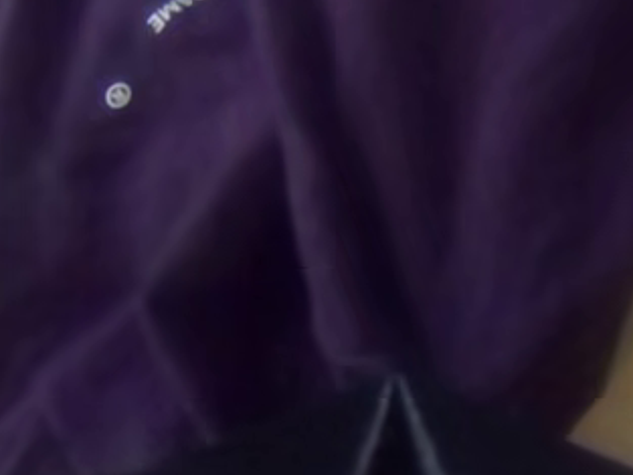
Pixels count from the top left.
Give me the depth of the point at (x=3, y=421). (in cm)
20.5 centimetres.
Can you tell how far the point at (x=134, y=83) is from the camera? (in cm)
23.2 centimetres.
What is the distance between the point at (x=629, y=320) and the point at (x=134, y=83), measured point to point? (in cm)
17.7 centimetres.
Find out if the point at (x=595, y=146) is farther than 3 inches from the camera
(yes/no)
Yes.
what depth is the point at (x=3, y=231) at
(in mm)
227 millimetres.
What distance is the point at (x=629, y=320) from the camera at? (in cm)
18.1 centimetres.
